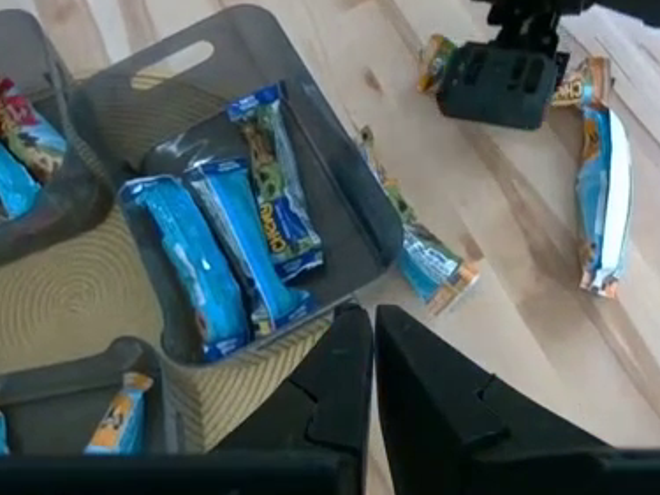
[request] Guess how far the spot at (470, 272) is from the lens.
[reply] around 347 millimetres
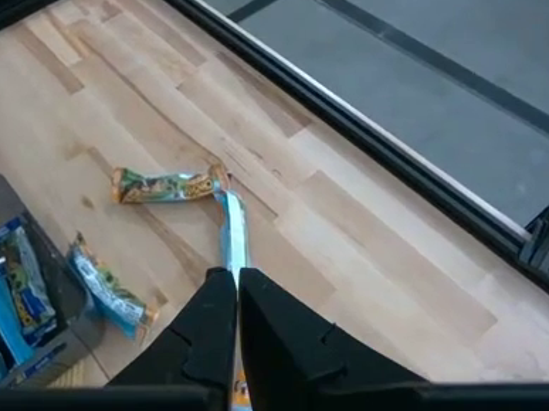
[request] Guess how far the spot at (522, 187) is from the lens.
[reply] around 1567 millimetres
